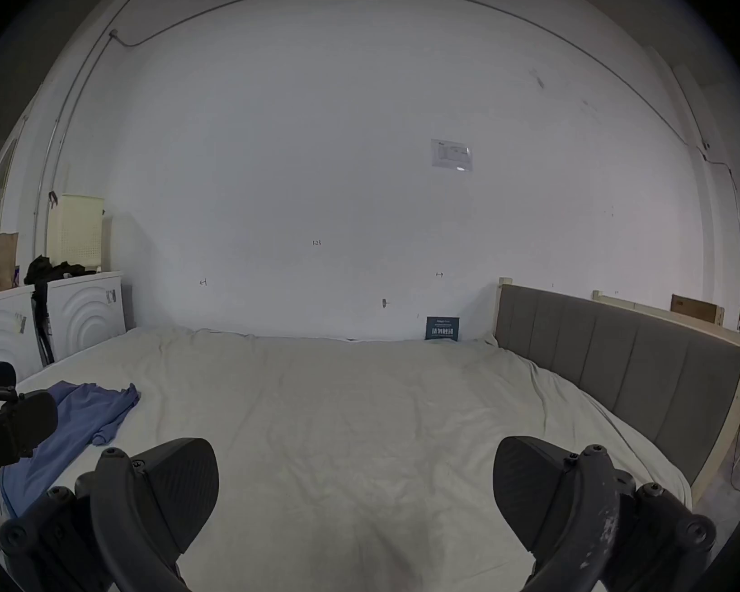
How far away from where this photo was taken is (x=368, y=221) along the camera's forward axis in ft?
3.94

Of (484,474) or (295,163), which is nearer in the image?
(484,474)

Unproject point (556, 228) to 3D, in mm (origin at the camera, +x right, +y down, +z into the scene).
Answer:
(1102, -421, 1241)

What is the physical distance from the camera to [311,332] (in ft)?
4.08

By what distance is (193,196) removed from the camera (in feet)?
3.73

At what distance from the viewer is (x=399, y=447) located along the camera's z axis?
45.0cm

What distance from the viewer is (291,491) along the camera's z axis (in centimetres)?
31.7

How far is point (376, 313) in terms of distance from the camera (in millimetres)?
1250

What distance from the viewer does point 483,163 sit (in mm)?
1185

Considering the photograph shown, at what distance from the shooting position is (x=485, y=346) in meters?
1.11

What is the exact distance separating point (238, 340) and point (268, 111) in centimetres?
121.1

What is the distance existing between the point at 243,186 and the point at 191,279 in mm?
576

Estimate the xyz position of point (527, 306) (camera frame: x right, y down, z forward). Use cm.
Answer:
(64.3, 3.4, 92.7)

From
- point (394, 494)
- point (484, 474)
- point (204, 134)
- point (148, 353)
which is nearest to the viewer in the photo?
point (394, 494)

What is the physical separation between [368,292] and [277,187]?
69.7 centimetres

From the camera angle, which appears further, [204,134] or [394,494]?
[204,134]

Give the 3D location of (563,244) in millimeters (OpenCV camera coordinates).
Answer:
(1165, -329, 1254)

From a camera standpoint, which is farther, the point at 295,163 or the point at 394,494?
the point at 295,163

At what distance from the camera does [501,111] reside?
1143 millimetres

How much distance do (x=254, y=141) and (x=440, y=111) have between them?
99.7 cm

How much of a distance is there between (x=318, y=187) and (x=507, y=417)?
1199mm

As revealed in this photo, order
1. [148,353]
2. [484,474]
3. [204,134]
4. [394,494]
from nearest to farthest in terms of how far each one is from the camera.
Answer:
[394,494] < [484,474] < [148,353] < [204,134]

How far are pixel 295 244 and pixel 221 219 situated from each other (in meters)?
0.44
